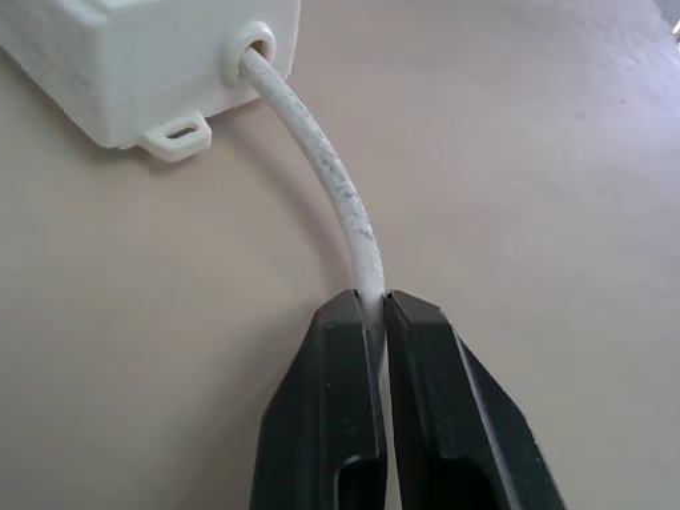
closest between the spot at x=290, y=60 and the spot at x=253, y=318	The spot at x=253, y=318
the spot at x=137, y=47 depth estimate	4.1 inches
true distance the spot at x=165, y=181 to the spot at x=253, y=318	1.6 inches
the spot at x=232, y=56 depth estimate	4.8 inches
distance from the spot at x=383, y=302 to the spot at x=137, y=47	2.8 inches
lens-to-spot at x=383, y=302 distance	3.8 inches
